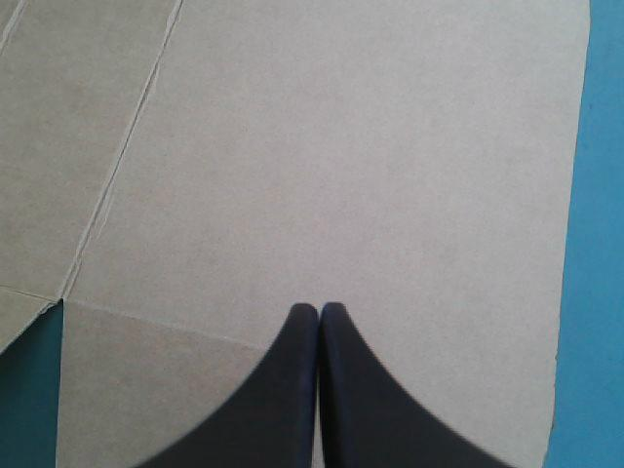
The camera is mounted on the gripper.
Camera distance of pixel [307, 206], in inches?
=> 11.8 inches
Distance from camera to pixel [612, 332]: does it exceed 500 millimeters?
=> no
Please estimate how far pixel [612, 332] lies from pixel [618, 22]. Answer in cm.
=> 23.0 centimeters
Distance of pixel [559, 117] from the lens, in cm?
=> 33.4 centimeters
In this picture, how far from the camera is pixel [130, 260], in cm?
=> 27.9 centimeters
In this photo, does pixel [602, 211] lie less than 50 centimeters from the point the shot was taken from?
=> yes
